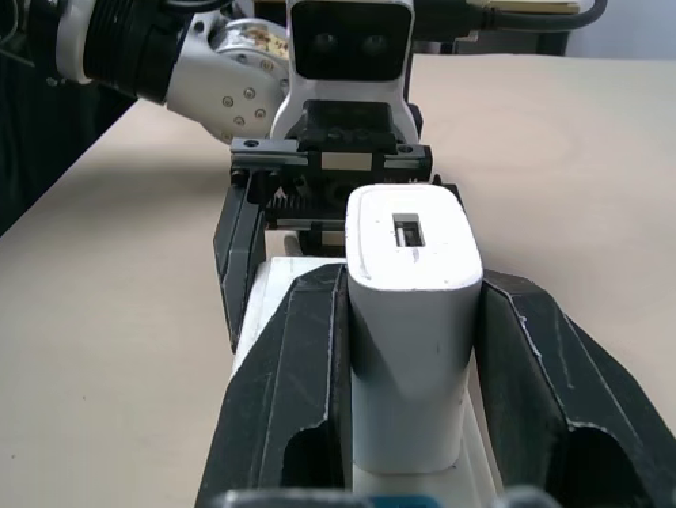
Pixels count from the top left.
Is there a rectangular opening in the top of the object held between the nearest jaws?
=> Yes, there is a small rectangular opening in its top.
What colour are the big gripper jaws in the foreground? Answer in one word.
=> Black
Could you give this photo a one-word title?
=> Robotics
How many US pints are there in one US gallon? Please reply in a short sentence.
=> There are eight US pints in one US gallon.
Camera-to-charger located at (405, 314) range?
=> About 84 mm from the camera.
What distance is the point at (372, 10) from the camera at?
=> Looks like 170 mm.
